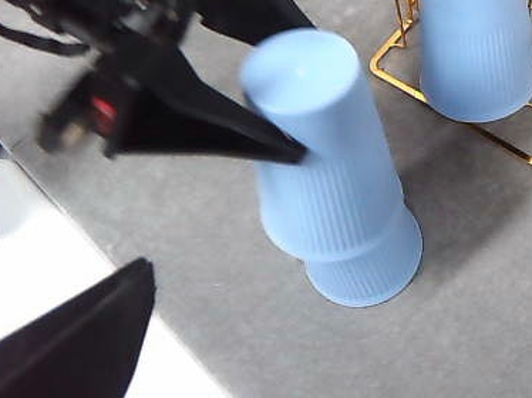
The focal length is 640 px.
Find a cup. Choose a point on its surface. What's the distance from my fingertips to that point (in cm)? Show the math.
Where the fingertips would meet: at (360, 277), depth: about 12.3 cm
Cup: at (478, 61), depth: about 39.2 cm
Ahead = object depth - fingertip depth = 39.2 - 12.3 = 26.9 cm
Right of the fingertips: about 7.4 cm
Down from the fingertips: about -6.7 cm
Distance = sqrt(ahead^2 + right^2 + down^2) = sqrt(26.9^2 + 7.4^2 + (-6.7)^2) = 28.7 cm
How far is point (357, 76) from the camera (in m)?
0.285
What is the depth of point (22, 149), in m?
0.568
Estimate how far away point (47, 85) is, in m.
0.611
